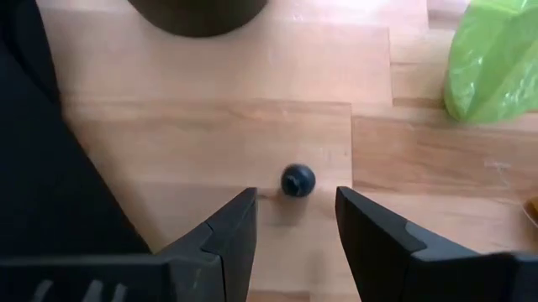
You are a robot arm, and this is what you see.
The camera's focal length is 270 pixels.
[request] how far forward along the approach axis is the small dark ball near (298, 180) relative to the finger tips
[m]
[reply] Roughly 0.010 metres.
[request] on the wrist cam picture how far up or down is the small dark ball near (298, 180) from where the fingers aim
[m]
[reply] Nudge it 0.003 metres up.
